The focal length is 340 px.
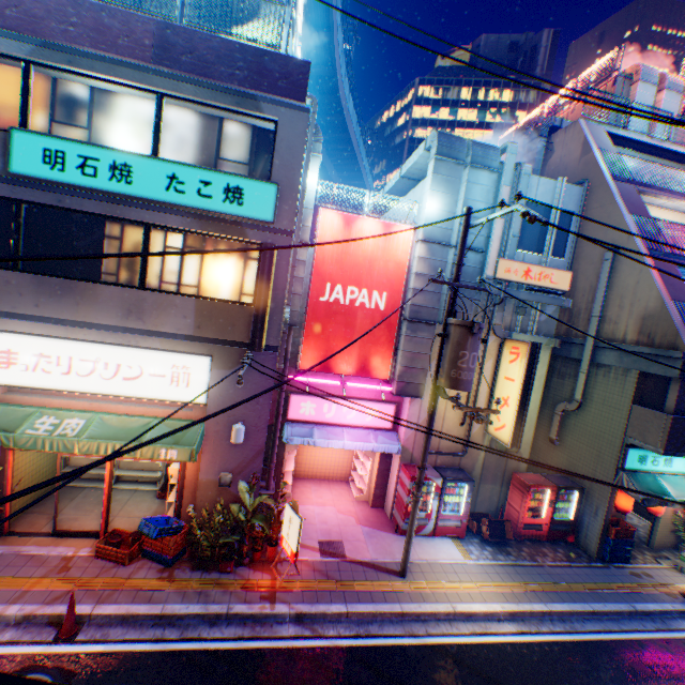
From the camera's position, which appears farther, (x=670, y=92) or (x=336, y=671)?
(x=670, y=92)

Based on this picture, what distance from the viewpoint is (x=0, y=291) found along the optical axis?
7.85 meters

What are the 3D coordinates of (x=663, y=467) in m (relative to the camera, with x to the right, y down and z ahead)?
(10.71, 4.17, 11.45)

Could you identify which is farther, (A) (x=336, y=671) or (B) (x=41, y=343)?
(B) (x=41, y=343)

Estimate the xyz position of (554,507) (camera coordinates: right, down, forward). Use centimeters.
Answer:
(751, 584, 1210)

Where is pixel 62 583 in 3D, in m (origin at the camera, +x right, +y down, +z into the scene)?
(-6.29, 5.42, 7.70)

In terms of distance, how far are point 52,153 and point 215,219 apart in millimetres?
3636

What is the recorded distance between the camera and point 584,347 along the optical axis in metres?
12.8

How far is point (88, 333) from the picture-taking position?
8.24 metres

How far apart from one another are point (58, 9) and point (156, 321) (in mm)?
6938

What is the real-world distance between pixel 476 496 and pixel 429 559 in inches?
132

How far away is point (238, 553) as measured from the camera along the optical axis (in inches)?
360

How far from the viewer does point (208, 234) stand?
8.53m

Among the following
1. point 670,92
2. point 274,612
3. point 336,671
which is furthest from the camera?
point 670,92

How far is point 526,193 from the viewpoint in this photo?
1133 cm

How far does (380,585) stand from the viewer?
9.01 meters

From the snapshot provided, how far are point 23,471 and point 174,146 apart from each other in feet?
31.8

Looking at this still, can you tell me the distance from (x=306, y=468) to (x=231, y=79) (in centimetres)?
1288

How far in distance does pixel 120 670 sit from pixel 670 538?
17.8m

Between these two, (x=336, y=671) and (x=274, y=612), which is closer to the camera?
(x=336, y=671)

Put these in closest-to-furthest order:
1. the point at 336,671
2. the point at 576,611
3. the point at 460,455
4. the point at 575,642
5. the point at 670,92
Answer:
1. the point at 336,671
2. the point at 575,642
3. the point at 576,611
4. the point at 460,455
5. the point at 670,92

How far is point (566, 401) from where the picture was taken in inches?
532

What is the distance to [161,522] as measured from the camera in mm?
9125
